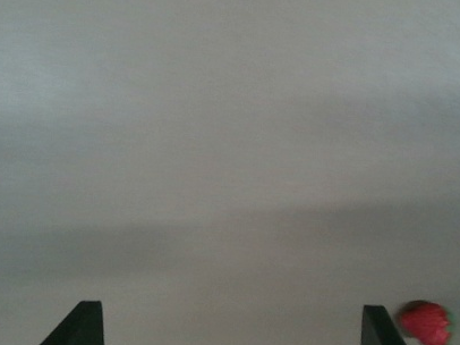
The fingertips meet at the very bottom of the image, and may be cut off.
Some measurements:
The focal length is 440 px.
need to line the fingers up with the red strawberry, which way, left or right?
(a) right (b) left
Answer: (a) right
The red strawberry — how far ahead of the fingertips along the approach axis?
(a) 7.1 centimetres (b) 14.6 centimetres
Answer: (b) 14.6 centimetres
